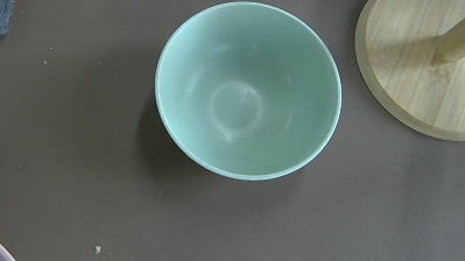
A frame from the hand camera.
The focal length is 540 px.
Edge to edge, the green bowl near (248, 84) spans 13.3 cm.
